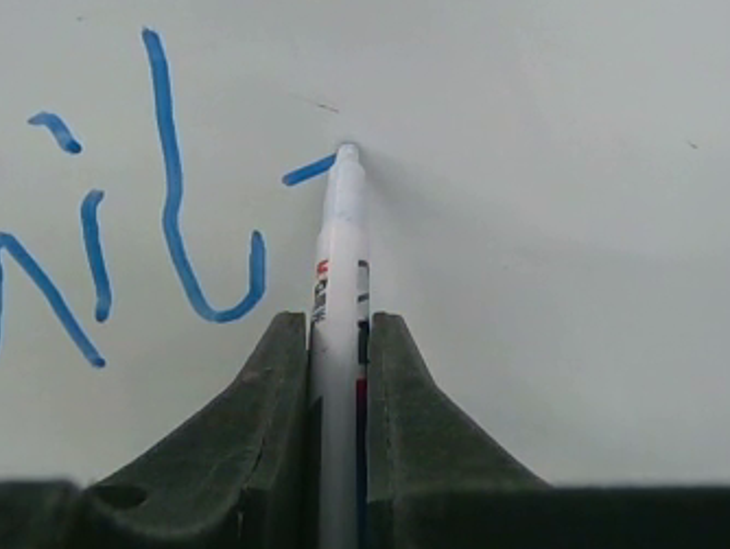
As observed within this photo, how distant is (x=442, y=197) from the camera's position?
0.189 metres

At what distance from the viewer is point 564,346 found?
0.685 feet

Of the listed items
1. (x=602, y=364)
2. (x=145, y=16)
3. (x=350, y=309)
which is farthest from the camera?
(x=602, y=364)

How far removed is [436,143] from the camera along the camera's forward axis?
7.21 inches

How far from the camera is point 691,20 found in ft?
0.566

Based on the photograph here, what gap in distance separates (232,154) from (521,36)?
0.215 feet

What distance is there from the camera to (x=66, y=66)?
0.575 feet

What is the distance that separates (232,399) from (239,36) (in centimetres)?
9.4

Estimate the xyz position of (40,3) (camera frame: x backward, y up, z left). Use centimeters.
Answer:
(-16.9, 5.4, 6.5)

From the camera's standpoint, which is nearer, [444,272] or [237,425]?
[237,425]

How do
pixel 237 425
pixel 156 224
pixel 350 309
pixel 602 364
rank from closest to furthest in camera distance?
pixel 237 425 → pixel 350 309 → pixel 156 224 → pixel 602 364

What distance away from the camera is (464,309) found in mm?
203

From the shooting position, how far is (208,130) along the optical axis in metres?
0.182

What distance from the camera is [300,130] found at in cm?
18.2

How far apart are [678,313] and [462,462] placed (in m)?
0.136

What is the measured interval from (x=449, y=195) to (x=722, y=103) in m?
0.062

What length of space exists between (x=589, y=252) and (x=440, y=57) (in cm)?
5.7

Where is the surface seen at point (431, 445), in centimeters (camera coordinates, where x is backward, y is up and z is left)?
(-8.9, -1.7, -0.7)

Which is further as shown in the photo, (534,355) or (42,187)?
(534,355)

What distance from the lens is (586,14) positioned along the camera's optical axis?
0.560 ft

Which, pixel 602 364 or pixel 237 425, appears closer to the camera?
pixel 237 425

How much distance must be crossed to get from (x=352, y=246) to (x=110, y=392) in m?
0.086

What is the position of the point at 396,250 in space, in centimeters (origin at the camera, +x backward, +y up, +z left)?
(-19.5, 0.6, -0.7)
